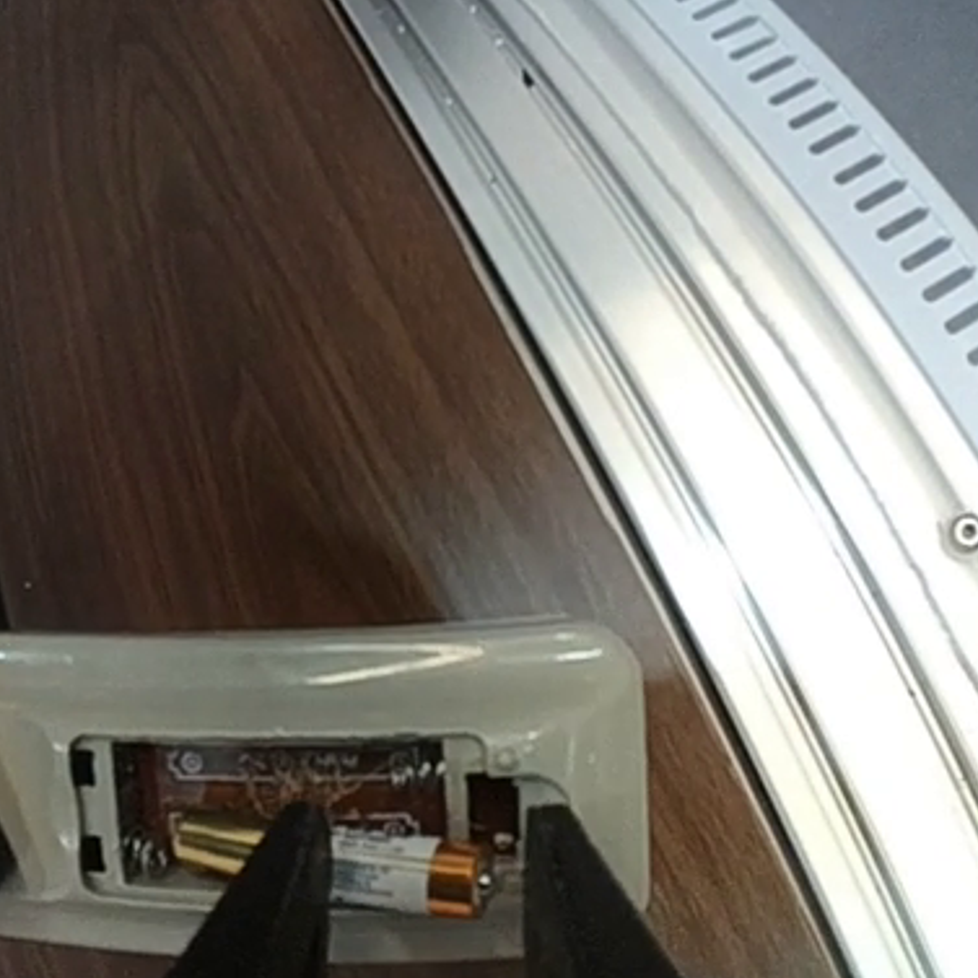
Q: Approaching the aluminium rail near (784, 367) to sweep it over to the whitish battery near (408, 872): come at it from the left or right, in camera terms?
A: right
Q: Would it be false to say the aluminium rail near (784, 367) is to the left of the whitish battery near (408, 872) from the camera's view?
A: yes
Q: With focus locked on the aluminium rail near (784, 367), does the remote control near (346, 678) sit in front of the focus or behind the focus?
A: in front of the focus
